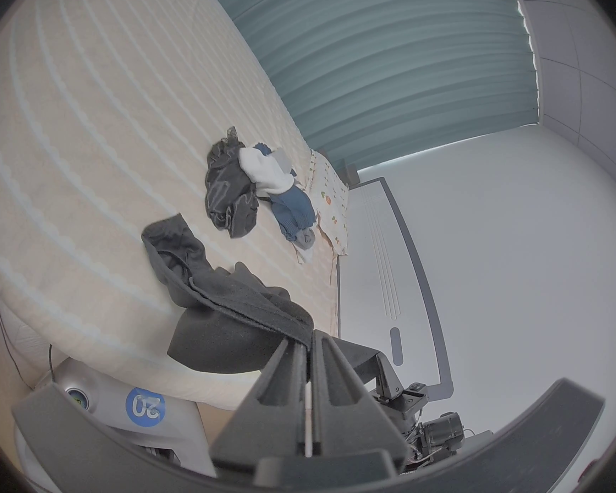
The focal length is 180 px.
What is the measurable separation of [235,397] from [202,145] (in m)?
0.557

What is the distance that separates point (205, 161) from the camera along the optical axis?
0.371 metres

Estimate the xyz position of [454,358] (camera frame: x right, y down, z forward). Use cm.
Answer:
(53.9, 41.8, 50.2)

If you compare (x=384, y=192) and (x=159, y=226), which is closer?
(x=159, y=226)

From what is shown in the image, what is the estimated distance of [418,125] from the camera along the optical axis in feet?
4.191

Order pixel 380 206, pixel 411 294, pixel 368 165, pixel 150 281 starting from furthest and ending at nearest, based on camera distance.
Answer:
pixel 368 165 → pixel 380 206 → pixel 411 294 → pixel 150 281

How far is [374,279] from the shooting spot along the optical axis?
0.881 m

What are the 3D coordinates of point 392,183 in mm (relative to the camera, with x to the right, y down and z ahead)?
(654, -486, 1303)

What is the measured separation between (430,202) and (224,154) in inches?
45.89

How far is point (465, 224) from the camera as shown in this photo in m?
0.811

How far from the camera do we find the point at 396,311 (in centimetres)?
73.1

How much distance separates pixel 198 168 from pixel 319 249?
2.132 ft

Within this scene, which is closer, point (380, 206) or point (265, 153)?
point (265, 153)

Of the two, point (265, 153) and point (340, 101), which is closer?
point (265, 153)

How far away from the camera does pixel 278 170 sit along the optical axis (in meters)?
0.496

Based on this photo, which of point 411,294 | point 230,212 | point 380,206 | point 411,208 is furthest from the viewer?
point 380,206

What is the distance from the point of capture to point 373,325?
740mm

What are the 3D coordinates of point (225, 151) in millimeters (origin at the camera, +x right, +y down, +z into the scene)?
(-198, -224, 383)

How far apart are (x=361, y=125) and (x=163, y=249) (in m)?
1.692

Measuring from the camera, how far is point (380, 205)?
1196mm

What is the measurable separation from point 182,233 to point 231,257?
146 millimetres

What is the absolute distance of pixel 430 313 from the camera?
655mm

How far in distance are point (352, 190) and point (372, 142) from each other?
54.2 cm
